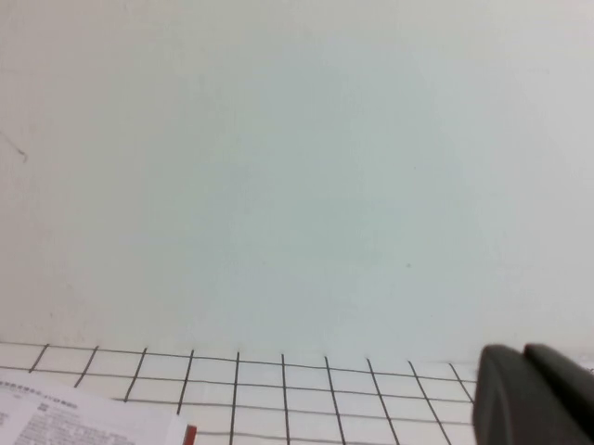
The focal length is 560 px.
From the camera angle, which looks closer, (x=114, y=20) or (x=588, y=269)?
(x=114, y=20)

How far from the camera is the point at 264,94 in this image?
1.719ft

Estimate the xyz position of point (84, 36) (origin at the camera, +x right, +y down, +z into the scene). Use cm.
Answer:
(-18.3, -17.3, 49.5)

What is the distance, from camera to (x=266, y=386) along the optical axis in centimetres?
55.4

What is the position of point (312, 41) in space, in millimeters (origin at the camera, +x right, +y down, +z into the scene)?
(16, -175, 512)

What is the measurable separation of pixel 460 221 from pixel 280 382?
0.814 ft

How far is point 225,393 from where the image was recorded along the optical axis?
20.99 inches

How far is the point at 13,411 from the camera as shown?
1.484 feet

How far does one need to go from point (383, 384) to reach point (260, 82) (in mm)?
327

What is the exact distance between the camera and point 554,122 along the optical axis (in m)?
0.562

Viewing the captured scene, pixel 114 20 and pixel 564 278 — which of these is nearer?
pixel 114 20

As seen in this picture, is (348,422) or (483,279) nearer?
(348,422)

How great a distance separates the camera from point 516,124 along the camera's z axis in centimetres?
55.8

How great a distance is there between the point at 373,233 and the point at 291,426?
0.681 feet

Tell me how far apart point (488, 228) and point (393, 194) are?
11.1 cm

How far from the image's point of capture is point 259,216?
56.2 centimetres

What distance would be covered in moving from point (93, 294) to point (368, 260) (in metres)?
0.284

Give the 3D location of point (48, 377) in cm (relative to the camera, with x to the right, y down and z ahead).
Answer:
(-22.8, 13.3, 52.6)

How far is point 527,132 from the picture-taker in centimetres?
56.2

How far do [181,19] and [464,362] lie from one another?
18.41 inches

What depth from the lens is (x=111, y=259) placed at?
0.564 meters
